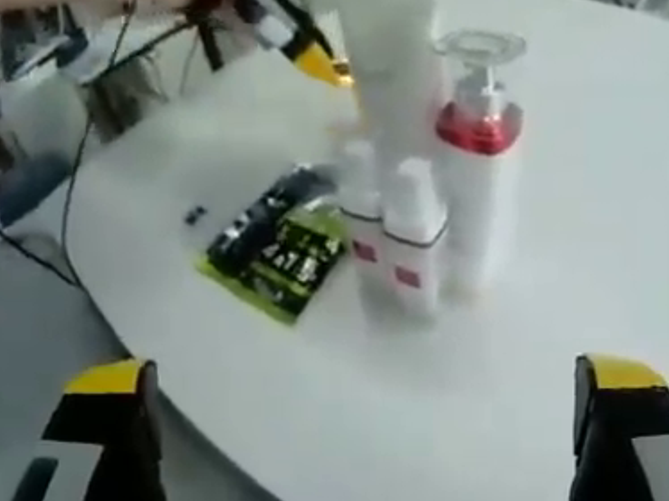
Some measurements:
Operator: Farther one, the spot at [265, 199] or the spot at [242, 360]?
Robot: the spot at [265, 199]
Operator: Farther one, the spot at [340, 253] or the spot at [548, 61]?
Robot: the spot at [548, 61]
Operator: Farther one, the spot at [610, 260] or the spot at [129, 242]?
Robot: the spot at [129, 242]
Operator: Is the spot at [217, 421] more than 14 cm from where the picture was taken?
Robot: yep
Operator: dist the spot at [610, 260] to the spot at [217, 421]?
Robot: 30.4 cm
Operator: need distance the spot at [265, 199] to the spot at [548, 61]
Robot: 46.4 cm
